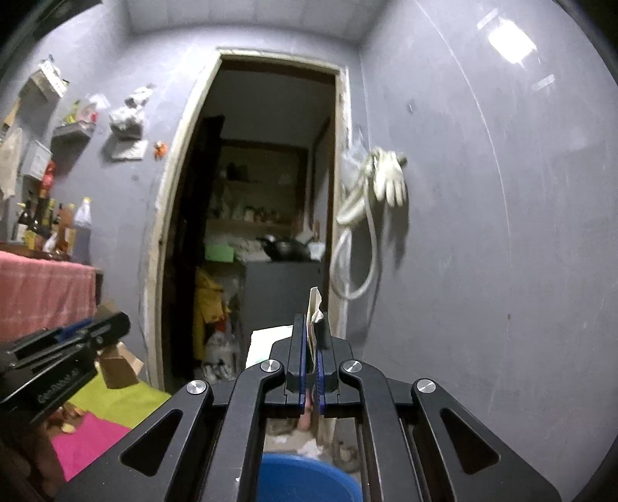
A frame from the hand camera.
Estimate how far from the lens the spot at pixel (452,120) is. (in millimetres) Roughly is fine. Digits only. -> 474
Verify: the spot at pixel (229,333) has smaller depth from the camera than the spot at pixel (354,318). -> no
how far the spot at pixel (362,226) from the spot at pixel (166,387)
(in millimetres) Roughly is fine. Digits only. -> 1044
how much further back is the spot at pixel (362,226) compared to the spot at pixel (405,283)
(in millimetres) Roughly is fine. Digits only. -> 196
